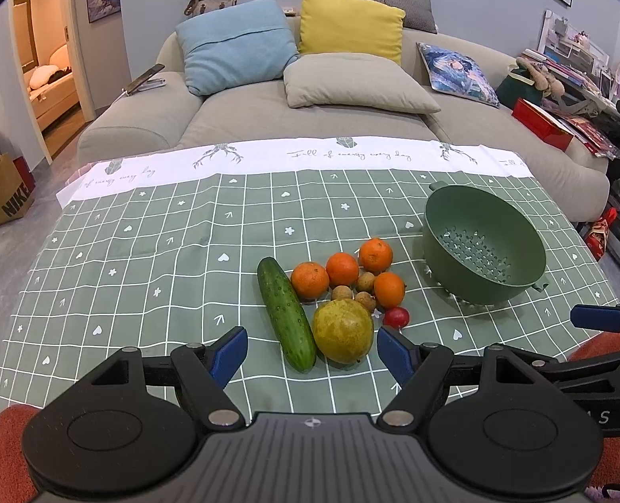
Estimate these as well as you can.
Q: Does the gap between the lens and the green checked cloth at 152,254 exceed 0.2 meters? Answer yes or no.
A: yes
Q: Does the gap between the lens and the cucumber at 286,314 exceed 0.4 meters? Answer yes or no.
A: no
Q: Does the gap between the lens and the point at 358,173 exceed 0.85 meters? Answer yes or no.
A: no
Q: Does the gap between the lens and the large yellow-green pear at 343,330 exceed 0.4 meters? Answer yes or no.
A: no
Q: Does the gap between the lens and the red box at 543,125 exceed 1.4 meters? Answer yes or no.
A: no
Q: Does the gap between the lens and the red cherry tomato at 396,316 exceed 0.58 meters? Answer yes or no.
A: no
